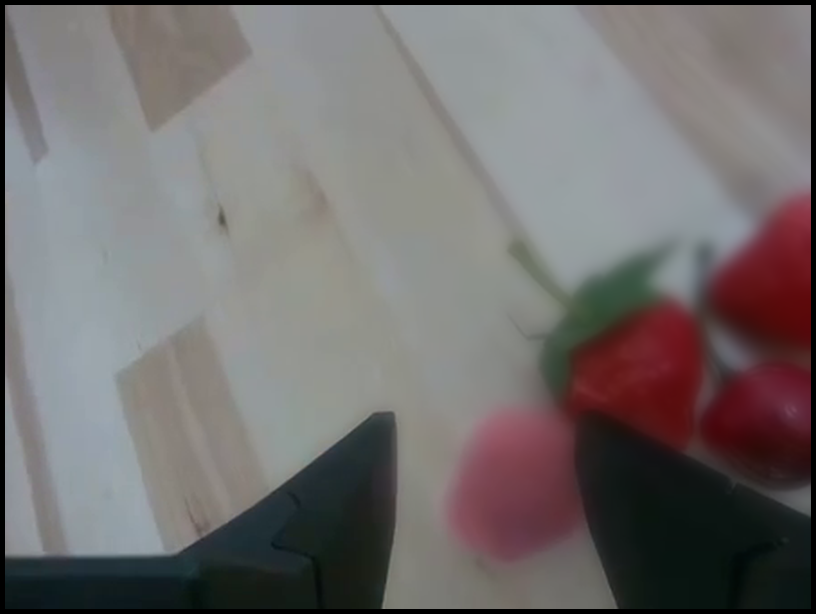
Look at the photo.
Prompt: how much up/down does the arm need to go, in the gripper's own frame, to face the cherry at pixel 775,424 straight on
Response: Up 3 mm

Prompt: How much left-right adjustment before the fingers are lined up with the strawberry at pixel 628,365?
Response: Right 25 mm

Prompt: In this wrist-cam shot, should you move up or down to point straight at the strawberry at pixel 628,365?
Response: Up

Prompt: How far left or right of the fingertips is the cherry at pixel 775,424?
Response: Right 53 mm

